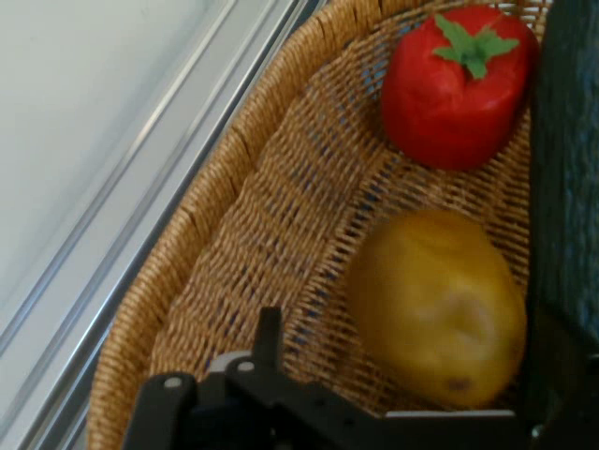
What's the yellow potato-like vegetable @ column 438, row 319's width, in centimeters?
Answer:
My estimate is 8.0 centimeters.
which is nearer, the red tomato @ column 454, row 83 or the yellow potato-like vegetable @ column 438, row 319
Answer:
The yellow potato-like vegetable sits closer.
